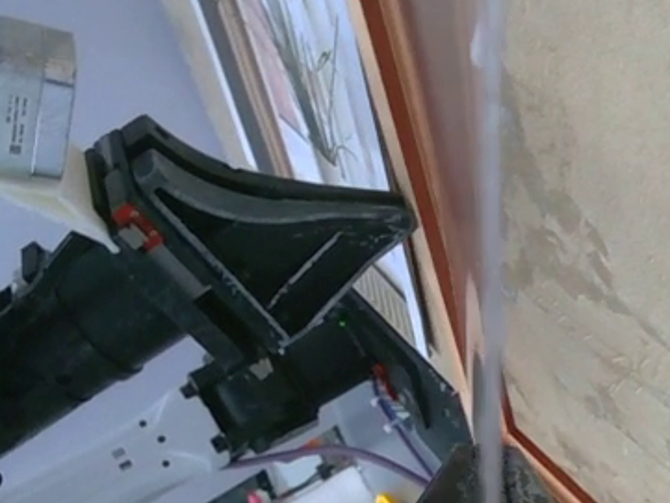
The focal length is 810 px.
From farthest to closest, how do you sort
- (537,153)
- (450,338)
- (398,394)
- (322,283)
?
(398,394), (450,338), (322,283), (537,153)

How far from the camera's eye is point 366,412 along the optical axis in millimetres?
820

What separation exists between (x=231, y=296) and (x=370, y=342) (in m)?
0.336

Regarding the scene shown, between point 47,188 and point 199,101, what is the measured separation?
0.570 metres

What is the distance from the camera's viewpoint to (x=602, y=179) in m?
0.253

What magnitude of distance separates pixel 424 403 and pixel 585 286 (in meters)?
0.347

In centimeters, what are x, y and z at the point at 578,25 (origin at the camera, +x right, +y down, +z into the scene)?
(7.0, -6.6, 23.0)

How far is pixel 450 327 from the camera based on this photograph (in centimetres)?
44.9

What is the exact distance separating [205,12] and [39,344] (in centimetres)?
36.2

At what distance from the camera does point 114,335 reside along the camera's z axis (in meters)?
0.337

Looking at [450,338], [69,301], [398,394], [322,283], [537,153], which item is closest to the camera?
[537,153]

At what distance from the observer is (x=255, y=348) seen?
0.356m

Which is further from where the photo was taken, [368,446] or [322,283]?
[368,446]

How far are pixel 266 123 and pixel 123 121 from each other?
25.8cm

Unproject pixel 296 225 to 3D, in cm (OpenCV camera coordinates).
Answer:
(-1.5, -1.0, 34.3)

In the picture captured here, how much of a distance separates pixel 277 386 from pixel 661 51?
489mm

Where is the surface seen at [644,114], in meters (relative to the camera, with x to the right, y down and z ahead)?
(0.087, -0.039, 0.218)

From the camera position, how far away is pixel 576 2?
0.738 feet

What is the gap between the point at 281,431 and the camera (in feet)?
2.092

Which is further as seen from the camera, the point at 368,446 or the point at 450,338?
the point at 368,446

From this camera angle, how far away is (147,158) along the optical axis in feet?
1.047

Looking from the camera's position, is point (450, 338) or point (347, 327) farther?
point (347, 327)

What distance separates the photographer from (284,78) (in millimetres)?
521
